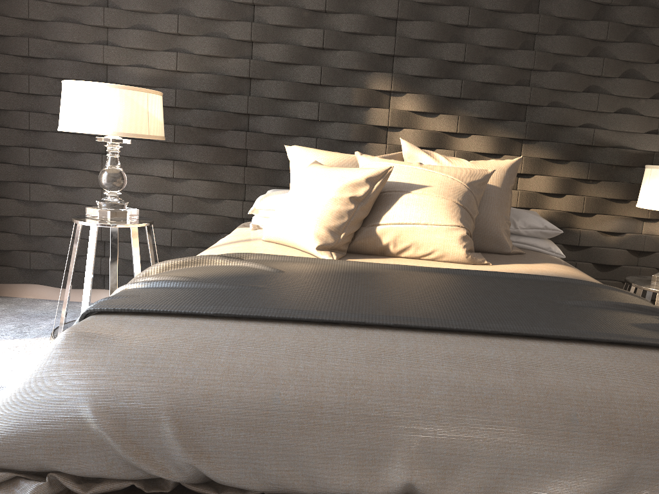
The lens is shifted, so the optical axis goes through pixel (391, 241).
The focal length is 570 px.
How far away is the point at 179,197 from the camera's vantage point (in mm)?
3259

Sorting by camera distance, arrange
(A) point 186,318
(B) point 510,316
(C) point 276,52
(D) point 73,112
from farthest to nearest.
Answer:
(C) point 276,52 > (D) point 73,112 > (B) point 510,316 > (A) point 186,318

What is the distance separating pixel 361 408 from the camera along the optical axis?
48.0 inches

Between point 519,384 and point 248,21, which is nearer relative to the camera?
point 519,384

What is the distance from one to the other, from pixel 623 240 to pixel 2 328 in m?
3.45

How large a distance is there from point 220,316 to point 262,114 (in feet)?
6.68

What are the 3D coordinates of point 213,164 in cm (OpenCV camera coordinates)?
(-103, -45, 327)

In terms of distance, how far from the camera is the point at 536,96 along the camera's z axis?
326cm

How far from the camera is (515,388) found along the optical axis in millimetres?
1281

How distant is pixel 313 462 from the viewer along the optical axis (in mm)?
1196

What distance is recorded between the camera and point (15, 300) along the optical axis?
10.9 feet

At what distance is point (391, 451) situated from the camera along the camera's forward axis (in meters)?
1.20

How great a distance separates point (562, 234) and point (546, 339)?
2.05 meters

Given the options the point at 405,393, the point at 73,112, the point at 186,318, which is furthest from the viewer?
the point at 73,112

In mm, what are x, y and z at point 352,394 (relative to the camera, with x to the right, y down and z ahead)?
(-85, 334, 1235)

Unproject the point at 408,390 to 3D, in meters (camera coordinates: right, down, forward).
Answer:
(0.04, 0.33, 1.25)

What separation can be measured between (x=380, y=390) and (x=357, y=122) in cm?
227

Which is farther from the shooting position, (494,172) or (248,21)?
(248,21)

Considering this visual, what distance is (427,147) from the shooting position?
3.27 metres

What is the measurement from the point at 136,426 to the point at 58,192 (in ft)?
8.46

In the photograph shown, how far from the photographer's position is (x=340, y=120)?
3254mm

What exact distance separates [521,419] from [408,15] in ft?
8.34

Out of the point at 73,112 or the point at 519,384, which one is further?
the point at 73,112
